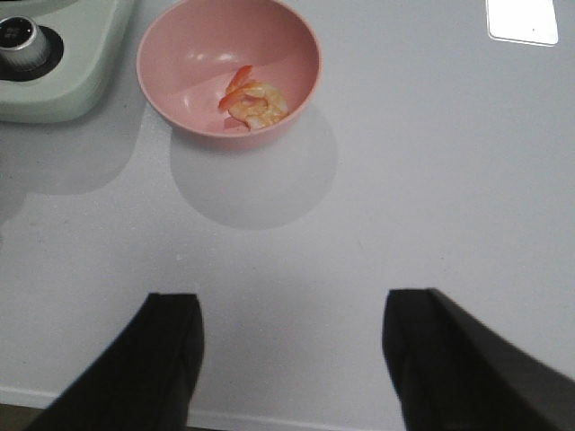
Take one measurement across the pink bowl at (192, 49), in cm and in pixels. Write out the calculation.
Real size ≈ 12.9 cm
Edge pixels: (137, 74), (319, 74)
Size in the image = 319 - 137 = 182 px
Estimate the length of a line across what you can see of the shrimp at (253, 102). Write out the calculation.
Real size ≈ 3.9 cm
Edge pixels: (238, 120), (269, 84)
Size in the image = √((269 - 238)² + (120 - 84)²) = 48 px
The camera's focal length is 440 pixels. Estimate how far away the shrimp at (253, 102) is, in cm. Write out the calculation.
Distance from the camera = focal length × real size / size in the image = 440 × 3.9 / 48 = 35.8 cm
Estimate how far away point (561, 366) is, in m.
0.305
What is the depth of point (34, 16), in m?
0.330
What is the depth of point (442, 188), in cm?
35.5
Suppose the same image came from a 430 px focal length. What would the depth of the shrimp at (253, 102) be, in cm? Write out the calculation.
Distance from the camera = focal length × real size / size in the image = 430 × 3.9 / 48 = 34.9 cm
